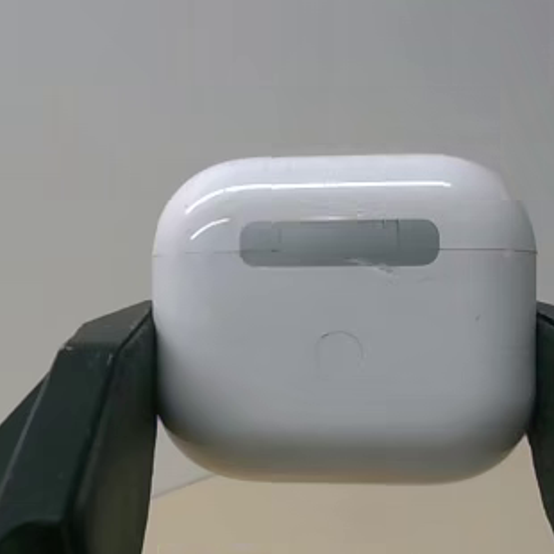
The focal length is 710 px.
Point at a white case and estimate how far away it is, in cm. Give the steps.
Location: (345, 340)
Opposite edges: (156, 318), (533, 318)
Size in the image = 533 − 156 = 377 px
True size ≈ 4.7 cm
Depth = focal length × true size ÷ size in the image = 710 × 4.7 ÷ 377 = 8.9 cm
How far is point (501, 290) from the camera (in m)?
0.09
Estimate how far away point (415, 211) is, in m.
0.09
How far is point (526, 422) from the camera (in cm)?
8.6
